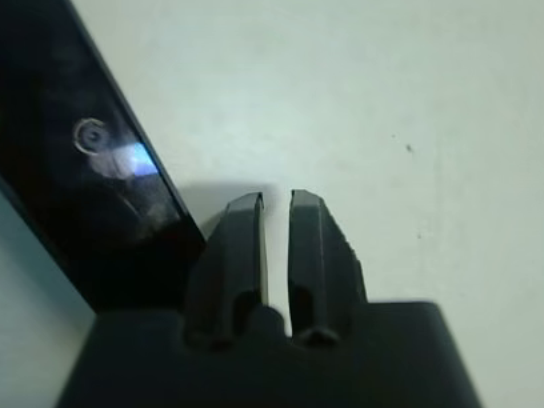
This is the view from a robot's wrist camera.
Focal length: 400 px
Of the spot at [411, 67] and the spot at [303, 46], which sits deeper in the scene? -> spot at [411, 67]
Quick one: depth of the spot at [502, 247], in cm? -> 20.0
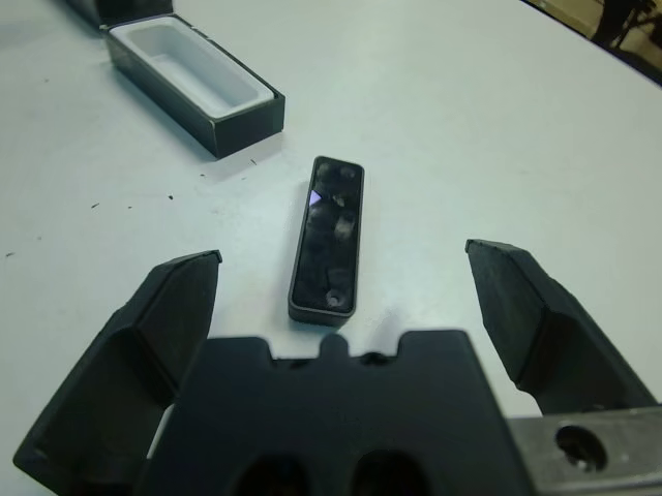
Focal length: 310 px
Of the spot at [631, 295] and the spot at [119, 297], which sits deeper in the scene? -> spot at [631, 295]
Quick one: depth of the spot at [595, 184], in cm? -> 23.6
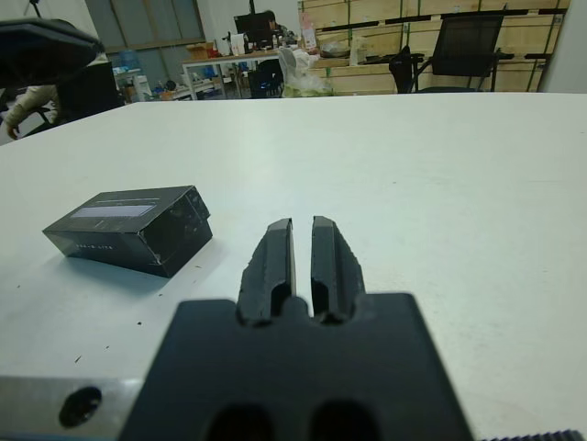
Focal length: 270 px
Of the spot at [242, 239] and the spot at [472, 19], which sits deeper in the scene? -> spot at [472, 19]
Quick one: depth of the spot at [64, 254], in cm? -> 21.4
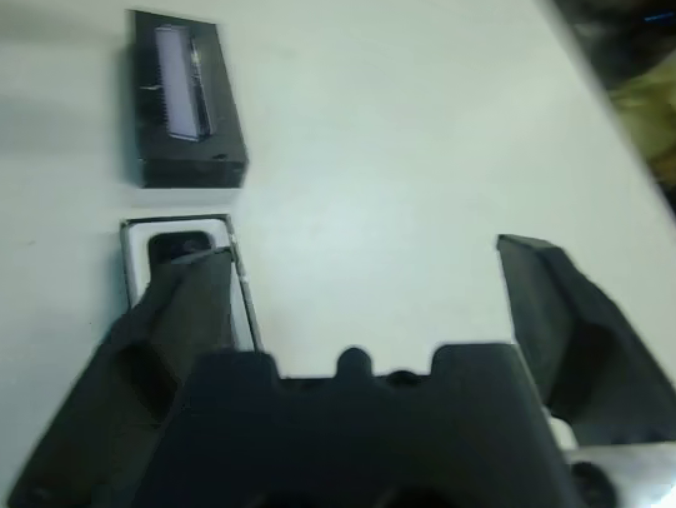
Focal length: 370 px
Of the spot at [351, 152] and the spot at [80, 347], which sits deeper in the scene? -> spot at [351, 152]
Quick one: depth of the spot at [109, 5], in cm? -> 26.1
